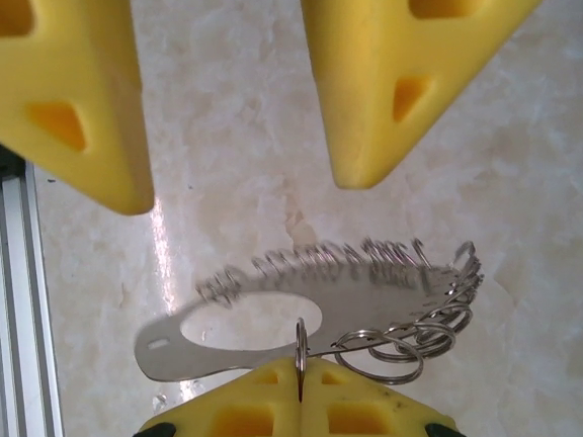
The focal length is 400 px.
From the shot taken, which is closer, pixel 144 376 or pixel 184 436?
pixel 184 436

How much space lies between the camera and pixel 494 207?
1.218ft

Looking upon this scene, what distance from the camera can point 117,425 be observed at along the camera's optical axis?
383 millimetres

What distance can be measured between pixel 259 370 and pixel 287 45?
419 mm

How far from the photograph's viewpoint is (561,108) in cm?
38.0

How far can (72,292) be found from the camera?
16.47 inches

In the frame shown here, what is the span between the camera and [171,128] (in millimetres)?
439

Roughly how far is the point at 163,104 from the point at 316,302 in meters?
0.274

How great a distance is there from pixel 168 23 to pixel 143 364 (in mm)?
378

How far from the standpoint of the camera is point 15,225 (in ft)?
1.461

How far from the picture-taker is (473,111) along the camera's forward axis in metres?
0.393

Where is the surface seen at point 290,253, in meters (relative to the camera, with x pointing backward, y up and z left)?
(-0.392, -0.034, 0.000)

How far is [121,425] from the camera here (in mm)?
383

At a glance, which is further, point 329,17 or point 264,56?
point 264,56

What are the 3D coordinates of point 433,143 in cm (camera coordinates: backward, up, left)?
(-39.3, 7.5, -14.1)

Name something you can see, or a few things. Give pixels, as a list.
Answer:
- keyring (381, 297)

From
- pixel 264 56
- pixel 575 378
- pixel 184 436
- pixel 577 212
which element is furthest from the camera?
pixel 264 56

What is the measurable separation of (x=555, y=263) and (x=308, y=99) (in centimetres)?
28.6
